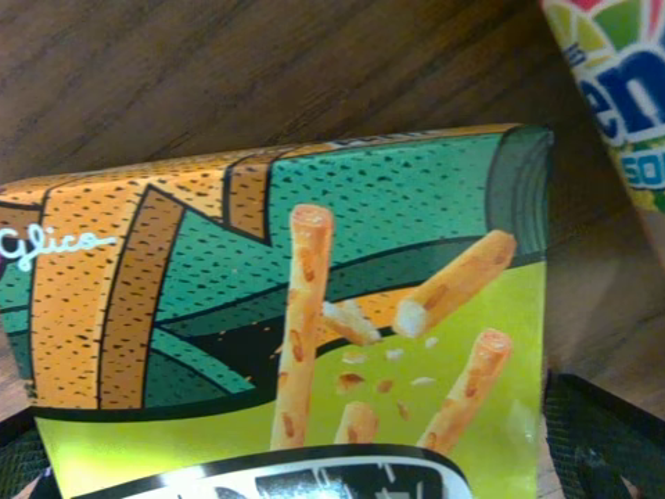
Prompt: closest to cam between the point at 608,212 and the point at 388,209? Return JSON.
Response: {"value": "point at 388,209"}

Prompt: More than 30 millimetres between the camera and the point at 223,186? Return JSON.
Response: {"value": true}

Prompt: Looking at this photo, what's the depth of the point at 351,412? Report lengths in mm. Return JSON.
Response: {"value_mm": 70}

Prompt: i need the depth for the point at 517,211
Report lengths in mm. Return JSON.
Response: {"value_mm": 67}

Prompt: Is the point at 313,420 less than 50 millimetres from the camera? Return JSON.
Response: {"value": false}

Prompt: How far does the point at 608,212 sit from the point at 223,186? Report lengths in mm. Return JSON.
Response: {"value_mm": 72}

